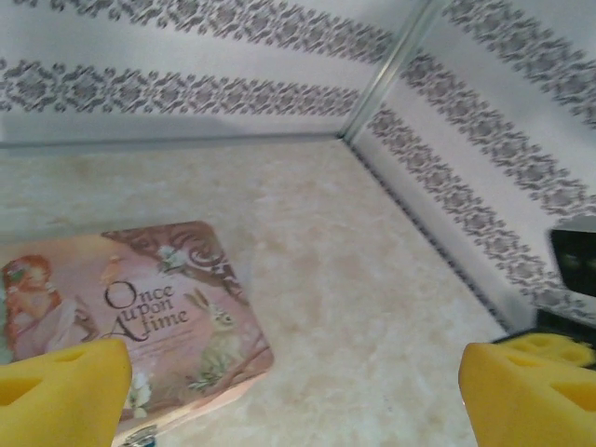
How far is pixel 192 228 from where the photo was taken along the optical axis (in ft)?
1.294

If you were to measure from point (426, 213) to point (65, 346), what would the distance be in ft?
2.313

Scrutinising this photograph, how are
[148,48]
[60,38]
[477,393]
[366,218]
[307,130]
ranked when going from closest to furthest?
[477,393], [60,38], [148,48], [366,218], [307,130]

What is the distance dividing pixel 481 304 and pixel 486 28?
494mm

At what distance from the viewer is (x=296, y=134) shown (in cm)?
80.4

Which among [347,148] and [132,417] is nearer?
[132,417]

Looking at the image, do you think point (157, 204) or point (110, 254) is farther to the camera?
point (157, 204)

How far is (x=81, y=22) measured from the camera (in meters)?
0.430

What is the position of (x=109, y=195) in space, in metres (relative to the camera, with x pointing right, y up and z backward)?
(-0.241, 0.042, -0.482)

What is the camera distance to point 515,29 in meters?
0.610

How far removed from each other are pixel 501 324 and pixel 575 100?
41.6 cm

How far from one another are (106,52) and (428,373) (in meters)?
0.612

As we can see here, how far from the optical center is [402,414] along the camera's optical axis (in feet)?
1.485

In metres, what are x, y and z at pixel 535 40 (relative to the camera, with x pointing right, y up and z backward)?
(0.399, 0.304, -0.592)

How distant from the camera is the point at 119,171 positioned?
516mm

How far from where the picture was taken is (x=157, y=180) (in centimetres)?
53.6

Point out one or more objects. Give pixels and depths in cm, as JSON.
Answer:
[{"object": "box lid", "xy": [141, 308], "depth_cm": 31.6}]

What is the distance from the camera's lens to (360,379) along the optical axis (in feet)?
1.514
